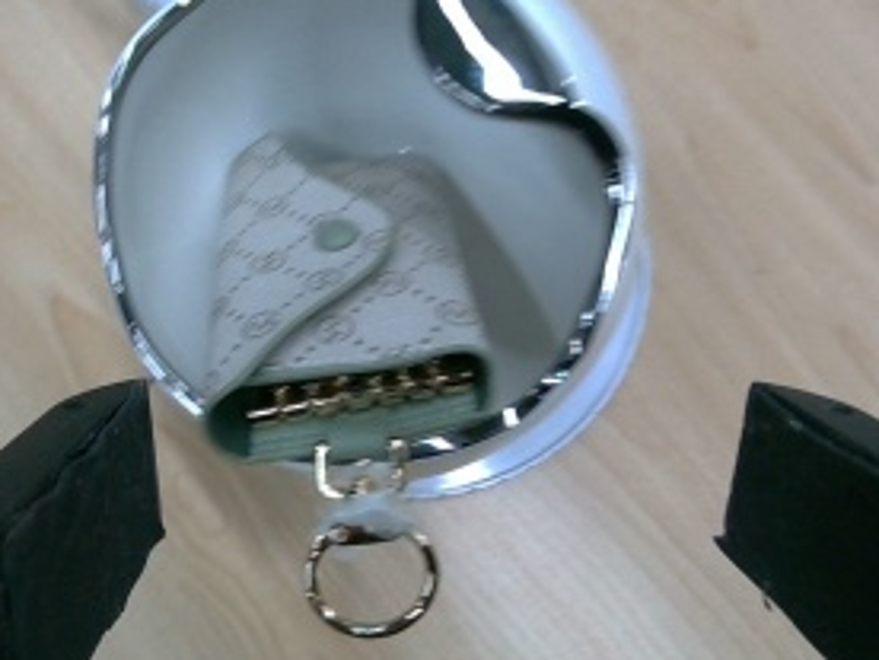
What width must the gripper clear to close on the grey patterned key pouch at <345, 342>?
approx. 60 millimeters
